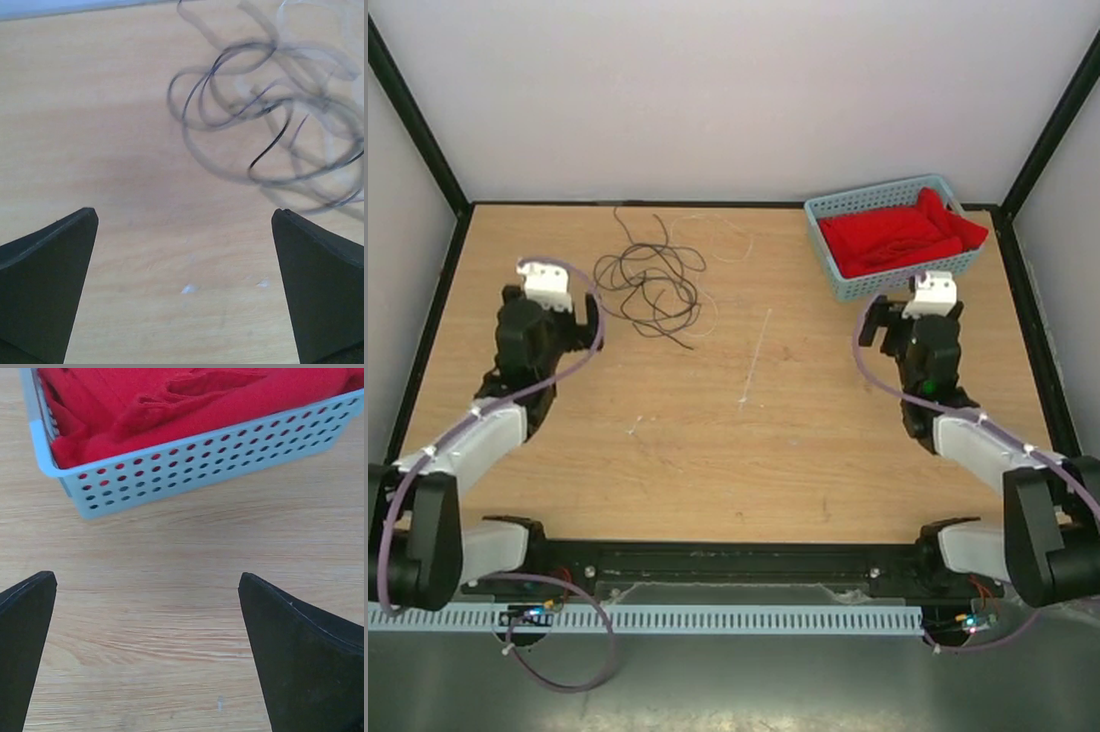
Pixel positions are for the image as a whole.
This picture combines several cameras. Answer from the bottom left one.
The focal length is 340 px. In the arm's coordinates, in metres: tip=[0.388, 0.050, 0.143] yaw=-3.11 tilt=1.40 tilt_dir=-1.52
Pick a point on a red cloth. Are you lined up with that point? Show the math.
Red cloth: pixel (198, 385)
Going straight down, the gripper lands at: (165, 646)
Gap right in the image ≈ 0.035 m
Gap up in the image ≈ 0.176 m
Image right, in the arm's axes = (cos(yaw), sin(yaw)) = (cos(-3.11), sin(-3.11)) = (-1.000, -0.032)
Image up, in the arm's axes = (-sin(yaw), cos(yaw)) = (0.032, -1.000)
Move = gap right × image right + gap up × image up = 0.035 × (-1.000, -0.032) + 0.176 × (0.032, -1.000) = (-0.029, -0.177) m
Target = tip + move = (0.388, 0.050) + (-0.029, -0.177) = (0.359, -0.127) m
Distance to move = √((-0.029)² + (-0.177)²) = 0.179 m
Lined up (within 0.02 m)? 0.179 ≥ 0.02, so no
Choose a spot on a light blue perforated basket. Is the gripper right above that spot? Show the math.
Light blue perforated basket: pixel (206, 462)
Going straight down, the gripper lands at: (165, 646)
Gap right in the image ≈ 0.041 m
Gap up in the image ≈ 0.145 m
Image right, in the arm's axes = (cos(yaw), sin(yaw)) = (cos(-3.11), sin(-3.11)) = (-1.000, -0.032)
Image up, in the arm's axes = (-sin(yaw), cos(yaw)) = (0.032, -1.000)
Move = gap right × image right + gap up × image up = 0.041 × (-1.000, -0.032) + 0.145 × (0.032, -1.000) = (-0.036, -0.146) m
Target = tip + move = (0.388, 0.050) + (-0.036, -0.146) = (0.352, -0.096) m
Distance to move = √((-0.036)² + (-0.146)²) = 0.150 m
Lined up (within 0.02 m)? 0.150 ≥ 0.02, so no
